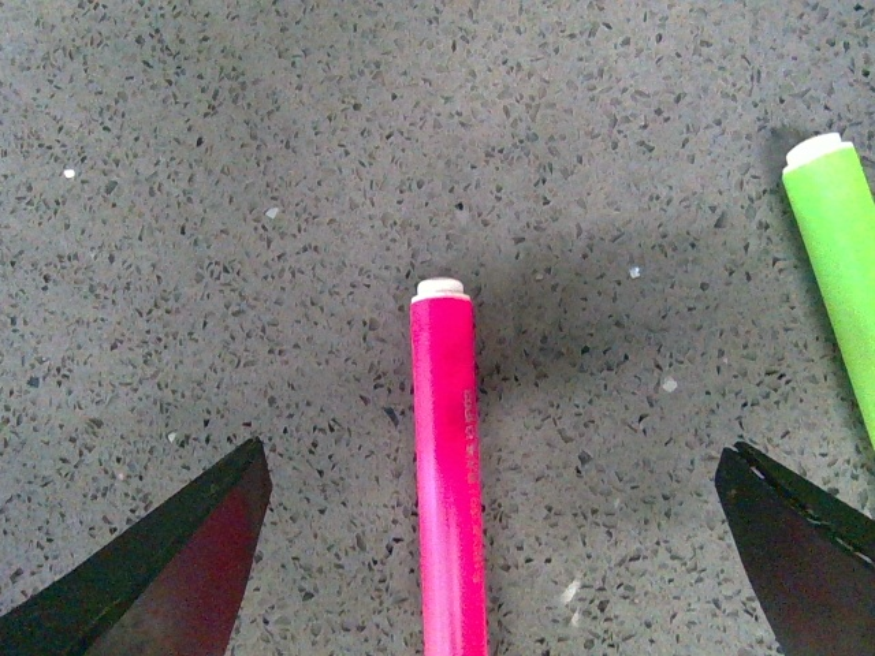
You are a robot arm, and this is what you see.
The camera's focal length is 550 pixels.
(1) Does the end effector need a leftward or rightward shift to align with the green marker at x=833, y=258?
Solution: Right
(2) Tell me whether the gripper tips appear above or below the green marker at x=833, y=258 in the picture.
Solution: Below
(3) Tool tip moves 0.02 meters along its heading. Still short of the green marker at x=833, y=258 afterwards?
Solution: Yes
